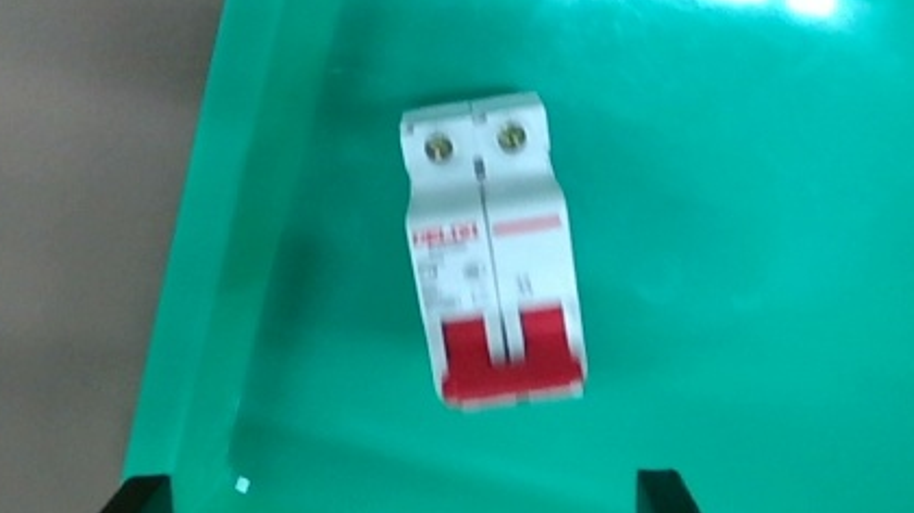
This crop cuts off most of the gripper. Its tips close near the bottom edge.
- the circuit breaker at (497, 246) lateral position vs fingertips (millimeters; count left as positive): -19
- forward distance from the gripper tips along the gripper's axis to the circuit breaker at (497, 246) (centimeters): 2.5
